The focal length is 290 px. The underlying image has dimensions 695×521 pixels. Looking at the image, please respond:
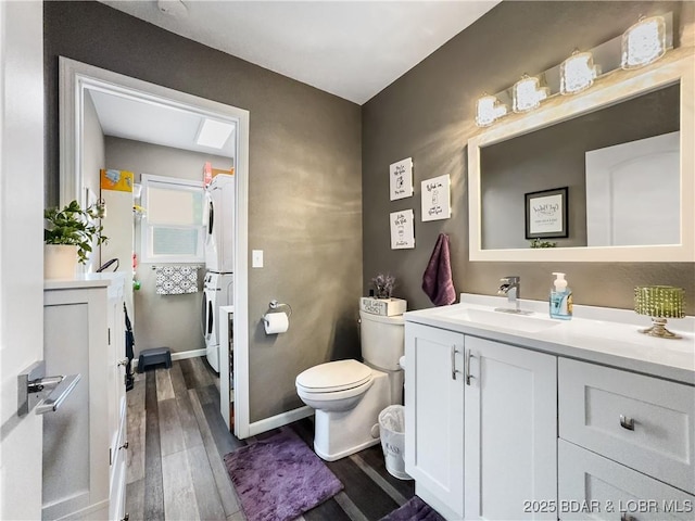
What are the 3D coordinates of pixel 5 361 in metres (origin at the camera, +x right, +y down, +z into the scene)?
(-0.54, 0.16, 0.45)

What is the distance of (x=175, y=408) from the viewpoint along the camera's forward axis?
229 centimetres

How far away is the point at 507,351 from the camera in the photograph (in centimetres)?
103

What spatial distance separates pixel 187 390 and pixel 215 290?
36.4 inches

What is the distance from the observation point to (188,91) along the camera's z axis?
69.7 inches

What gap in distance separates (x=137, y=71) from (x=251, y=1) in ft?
2.45

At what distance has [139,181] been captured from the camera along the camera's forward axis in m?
3.18

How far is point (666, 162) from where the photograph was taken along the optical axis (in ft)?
3.53

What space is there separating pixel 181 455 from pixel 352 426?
1.05m

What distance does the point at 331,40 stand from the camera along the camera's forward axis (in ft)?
5.82

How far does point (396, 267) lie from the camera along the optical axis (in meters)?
2.18

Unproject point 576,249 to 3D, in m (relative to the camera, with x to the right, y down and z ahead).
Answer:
(1.01, -0.05, 1.27)

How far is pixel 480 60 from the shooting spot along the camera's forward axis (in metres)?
1.64

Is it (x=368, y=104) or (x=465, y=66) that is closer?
(x=465, y=66)

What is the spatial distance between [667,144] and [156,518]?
2657 mm

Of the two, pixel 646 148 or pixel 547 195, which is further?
pixel 547 195

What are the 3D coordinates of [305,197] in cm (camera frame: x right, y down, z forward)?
(-32, -49, 222)

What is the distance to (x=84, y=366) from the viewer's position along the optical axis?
976 mm

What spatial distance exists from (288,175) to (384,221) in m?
0.82

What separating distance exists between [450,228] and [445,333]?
80 cm

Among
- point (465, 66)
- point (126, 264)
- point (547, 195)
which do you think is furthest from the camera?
point (126, 264)

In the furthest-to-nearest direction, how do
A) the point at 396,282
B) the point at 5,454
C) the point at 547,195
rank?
1. the point at 396,282
2. the point at 547,195
3. the point at 5,454

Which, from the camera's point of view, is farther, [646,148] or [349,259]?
[349,259]
